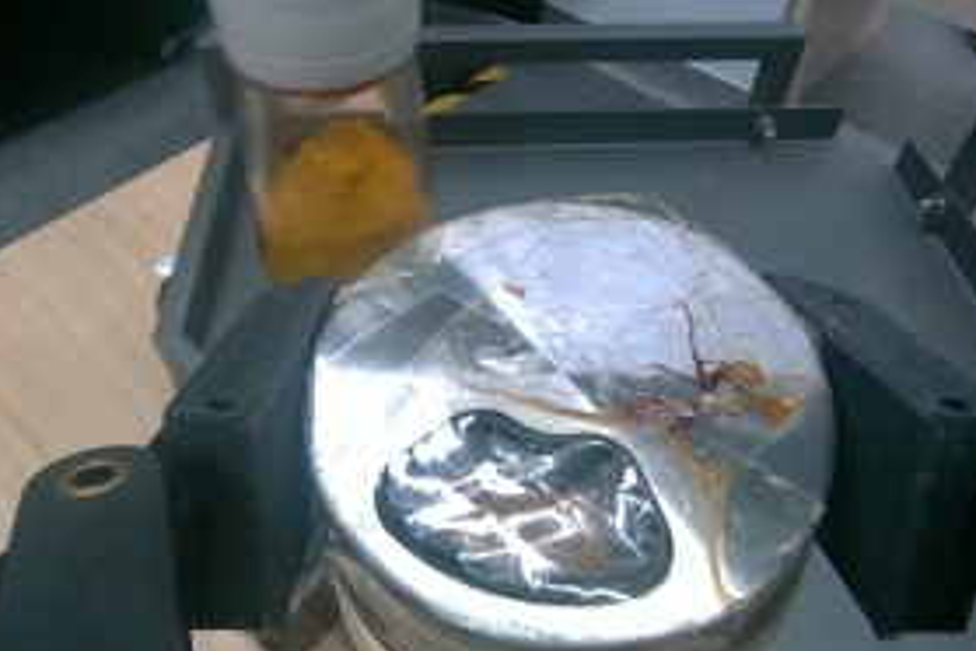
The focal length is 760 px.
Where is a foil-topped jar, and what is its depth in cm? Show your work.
Position in the image: (571, 418)
Edge pixels: (309, 446), (830, 446)
Apparent span = 830 - 309 = 521 px
Real span ≈ 5.0 cm
Depth = focal length × real span / apparent span = 760 × 5.0 / 521 = 7.3 cm
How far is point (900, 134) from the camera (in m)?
1.642
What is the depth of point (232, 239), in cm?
31.2
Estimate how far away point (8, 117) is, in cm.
144.7
